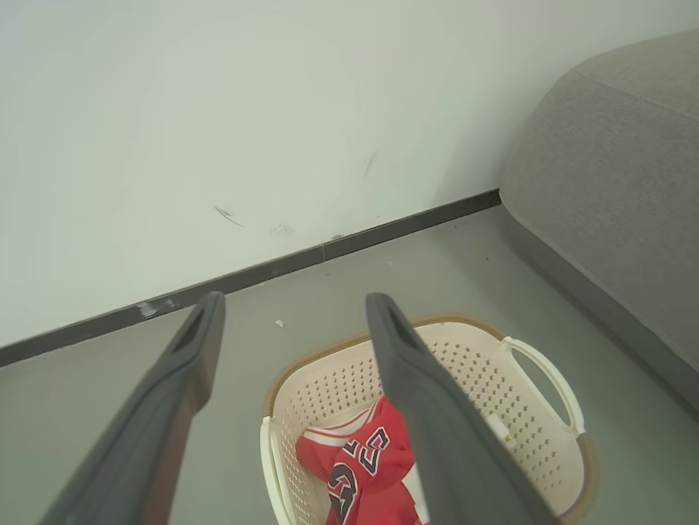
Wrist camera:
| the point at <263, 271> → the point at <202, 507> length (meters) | 0.408 |
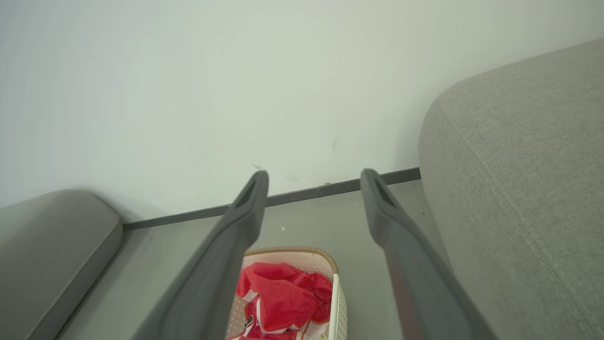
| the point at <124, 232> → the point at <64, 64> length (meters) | 0.840 |
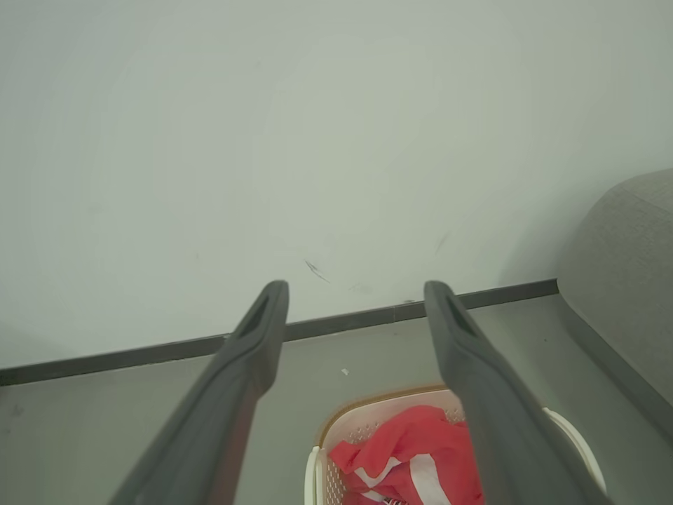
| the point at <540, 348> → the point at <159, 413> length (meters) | 0.759 |
